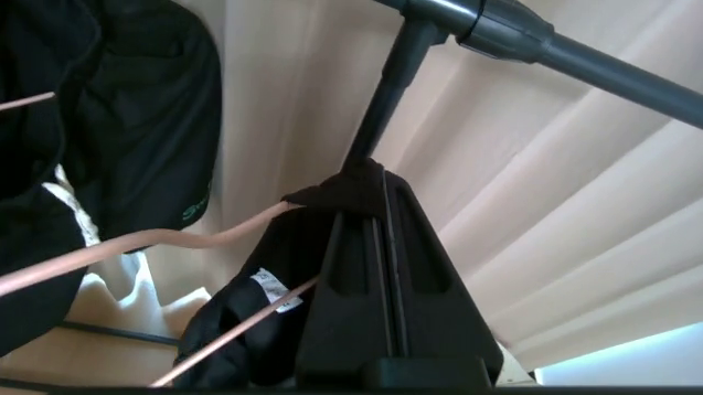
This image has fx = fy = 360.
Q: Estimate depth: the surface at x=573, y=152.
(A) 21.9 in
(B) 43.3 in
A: A
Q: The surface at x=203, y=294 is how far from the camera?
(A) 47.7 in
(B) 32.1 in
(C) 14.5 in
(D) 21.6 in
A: A
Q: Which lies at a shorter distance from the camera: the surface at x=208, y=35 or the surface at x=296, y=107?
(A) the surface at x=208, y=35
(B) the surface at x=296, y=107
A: A
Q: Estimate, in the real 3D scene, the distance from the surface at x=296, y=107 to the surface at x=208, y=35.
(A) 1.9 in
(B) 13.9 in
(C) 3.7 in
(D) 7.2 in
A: D
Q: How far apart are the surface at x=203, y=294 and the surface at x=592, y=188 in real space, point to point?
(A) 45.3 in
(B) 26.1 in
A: A
